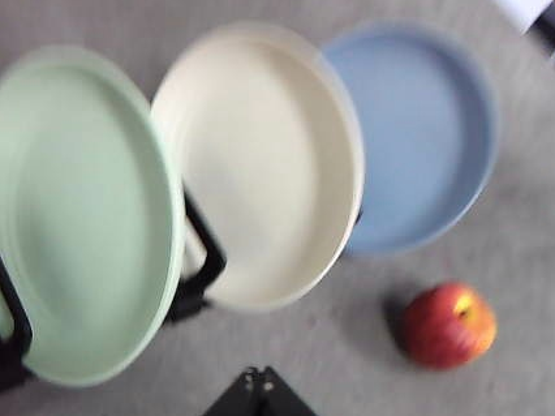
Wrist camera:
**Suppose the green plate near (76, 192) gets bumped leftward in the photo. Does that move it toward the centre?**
no

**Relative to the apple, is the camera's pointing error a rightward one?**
no

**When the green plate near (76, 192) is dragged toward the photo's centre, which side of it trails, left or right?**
left

